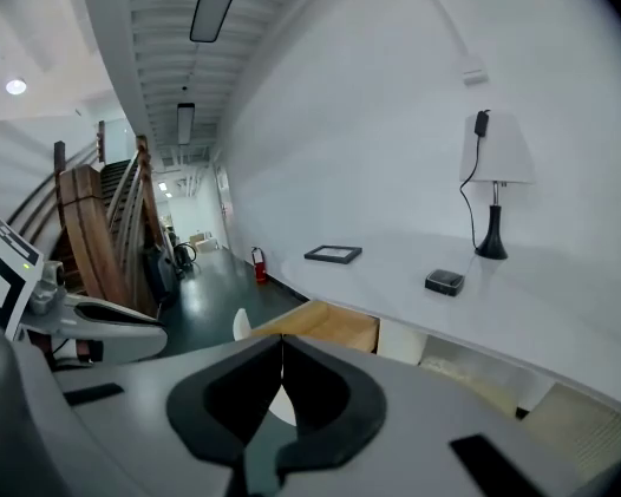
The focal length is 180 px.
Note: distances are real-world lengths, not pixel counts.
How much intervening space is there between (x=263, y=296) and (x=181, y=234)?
3526 mm

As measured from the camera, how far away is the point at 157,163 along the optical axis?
9.588 feet

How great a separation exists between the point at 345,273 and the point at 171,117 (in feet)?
10.818

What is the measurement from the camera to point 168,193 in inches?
143.52

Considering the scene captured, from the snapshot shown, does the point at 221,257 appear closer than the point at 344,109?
No

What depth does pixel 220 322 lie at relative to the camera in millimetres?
1464

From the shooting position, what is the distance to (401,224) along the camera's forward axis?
2.496 ft

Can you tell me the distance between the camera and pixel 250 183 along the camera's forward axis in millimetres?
1943

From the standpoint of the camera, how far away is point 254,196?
76.96 inches

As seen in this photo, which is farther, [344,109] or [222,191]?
[222,191]

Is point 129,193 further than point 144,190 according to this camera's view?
No

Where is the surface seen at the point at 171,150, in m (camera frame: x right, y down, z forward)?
(-2.737, -2.012, 2.698)

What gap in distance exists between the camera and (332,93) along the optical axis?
2.642ft

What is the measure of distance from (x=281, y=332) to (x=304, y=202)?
97.2cm

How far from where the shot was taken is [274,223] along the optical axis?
5.647 ft

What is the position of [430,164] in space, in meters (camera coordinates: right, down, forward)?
(0.464, -0.316, 0.595)

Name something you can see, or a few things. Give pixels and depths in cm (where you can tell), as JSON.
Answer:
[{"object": "wooden staircase", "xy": [102, 235]}, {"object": "drawer", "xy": [331, 325], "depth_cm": 59.1}]

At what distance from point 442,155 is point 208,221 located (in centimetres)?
483.8
